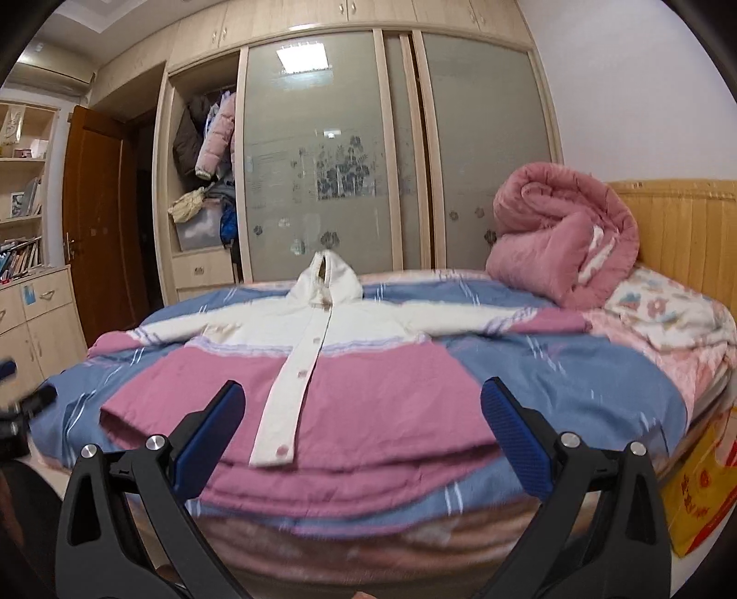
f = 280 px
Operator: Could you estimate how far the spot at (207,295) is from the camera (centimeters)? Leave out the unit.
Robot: 102
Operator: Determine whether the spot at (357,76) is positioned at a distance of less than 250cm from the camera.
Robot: Yes.
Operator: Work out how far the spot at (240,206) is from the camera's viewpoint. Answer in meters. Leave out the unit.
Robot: 1.27
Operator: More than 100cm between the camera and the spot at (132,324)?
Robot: Yes.
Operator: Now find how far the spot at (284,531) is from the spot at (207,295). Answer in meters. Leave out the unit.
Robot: 1.00
